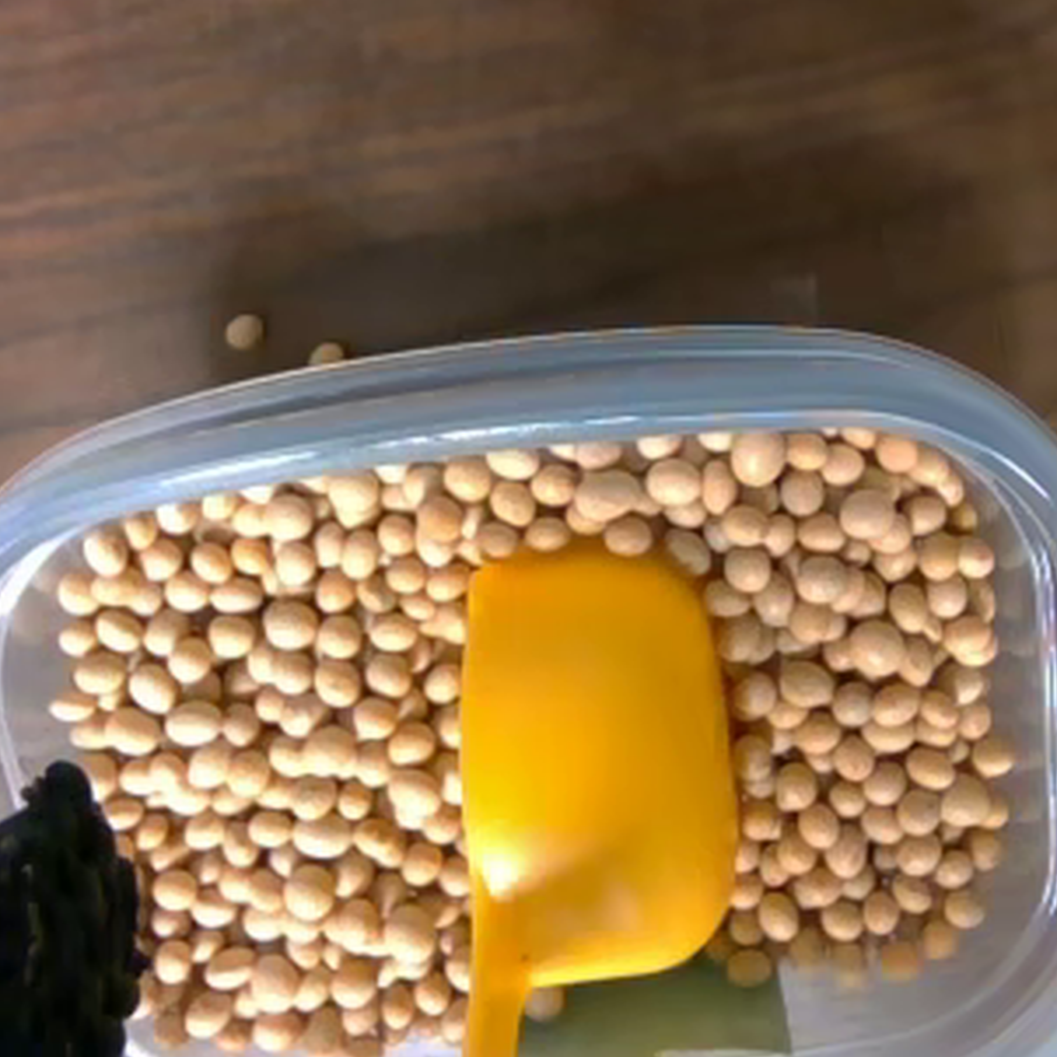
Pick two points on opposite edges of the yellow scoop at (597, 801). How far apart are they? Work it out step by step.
True size ≈ 5.9 cm
Endpoints: (595, 550), (600, 977)
Size in the image = √((600 - 595)² + (977 - 550)²) = 427 px
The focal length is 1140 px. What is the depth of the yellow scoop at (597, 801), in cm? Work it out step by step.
Depth = focal length × true size / size in the image = 1140 × 5.9 / 427 = 15.8 cm
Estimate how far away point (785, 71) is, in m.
0.196
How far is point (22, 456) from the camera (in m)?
0.211
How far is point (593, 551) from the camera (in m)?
0.158
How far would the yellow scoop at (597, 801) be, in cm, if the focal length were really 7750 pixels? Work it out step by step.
Depth = focal length × true size / size in the image = 7750 × 5.9 / 427 = 107.1 cm
